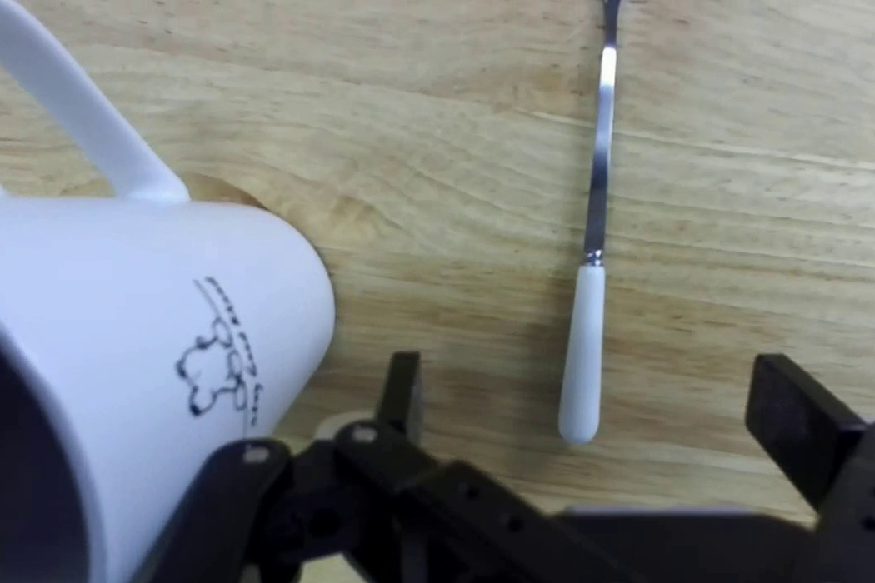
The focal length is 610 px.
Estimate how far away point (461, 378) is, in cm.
21.1
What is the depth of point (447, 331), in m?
0.207
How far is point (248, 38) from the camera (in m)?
0.189
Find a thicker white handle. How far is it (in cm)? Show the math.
Location: (581, 390)
Edge pixels: (578, 443), (587, 265)
Size in the image = sqrt((587 - 578)^2 + (443 - 265)^2) = 178 px
True size ≈ 5.9 cm
Distance from the camera = focal length * true size / size in the image = 610 * 5.9 / 178 = 20.2 cm
